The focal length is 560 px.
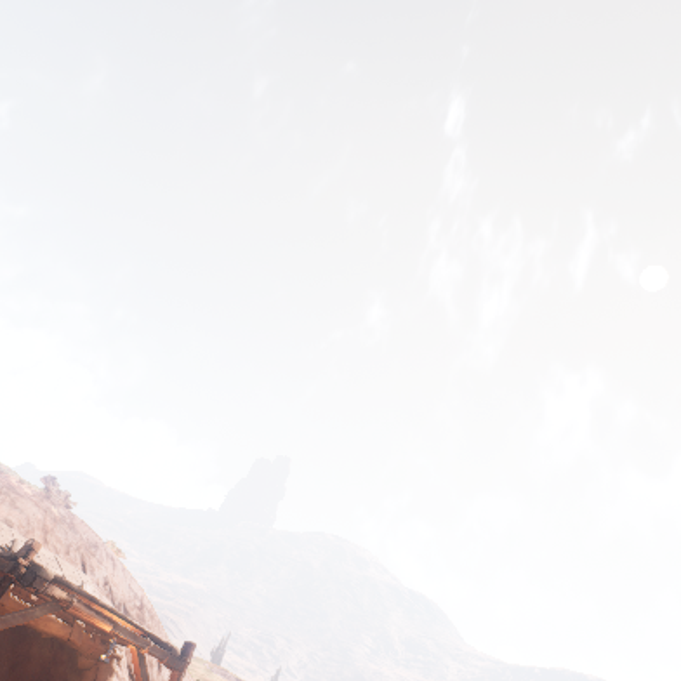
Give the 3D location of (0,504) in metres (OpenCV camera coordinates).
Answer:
(-8.81, 4.44, 14.41)

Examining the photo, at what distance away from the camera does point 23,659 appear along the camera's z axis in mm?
12979

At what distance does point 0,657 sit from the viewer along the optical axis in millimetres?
13437

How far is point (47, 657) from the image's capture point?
1334 centimetres

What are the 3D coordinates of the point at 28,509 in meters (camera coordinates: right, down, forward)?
(-8.43, 4.77, 14.96)

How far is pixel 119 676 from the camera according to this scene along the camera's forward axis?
1315 centimetres

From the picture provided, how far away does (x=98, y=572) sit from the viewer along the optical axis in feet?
51.9

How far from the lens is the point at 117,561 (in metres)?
16.9

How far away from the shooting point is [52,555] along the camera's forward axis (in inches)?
556

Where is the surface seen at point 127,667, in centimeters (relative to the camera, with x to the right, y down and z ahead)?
(-577, 901, 1417)

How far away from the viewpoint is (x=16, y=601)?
449 inches

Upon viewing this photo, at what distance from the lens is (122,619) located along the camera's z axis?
36.5ft

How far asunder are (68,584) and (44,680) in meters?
5.60
